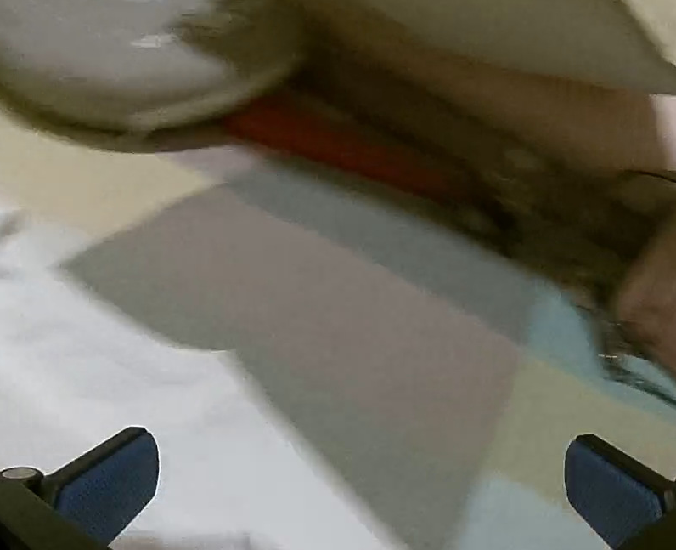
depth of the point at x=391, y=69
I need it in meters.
0.591
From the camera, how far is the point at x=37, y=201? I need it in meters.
0.355
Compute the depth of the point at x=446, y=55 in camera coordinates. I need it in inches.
21.9
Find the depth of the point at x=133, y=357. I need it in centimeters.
27.7
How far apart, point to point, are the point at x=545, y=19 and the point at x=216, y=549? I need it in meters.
0.406
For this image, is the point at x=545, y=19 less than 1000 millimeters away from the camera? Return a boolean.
True
